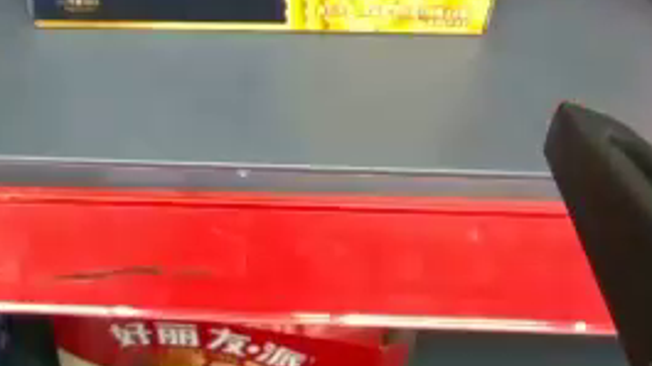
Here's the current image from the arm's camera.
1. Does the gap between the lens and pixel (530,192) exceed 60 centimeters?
No
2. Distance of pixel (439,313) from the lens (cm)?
26.1 centimeters
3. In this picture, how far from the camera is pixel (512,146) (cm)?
26.4 centimeters
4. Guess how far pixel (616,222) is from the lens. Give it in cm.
11.2 centimeters
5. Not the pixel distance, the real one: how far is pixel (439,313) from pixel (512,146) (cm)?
5.7 centimeters
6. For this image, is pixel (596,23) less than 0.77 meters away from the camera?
Yes
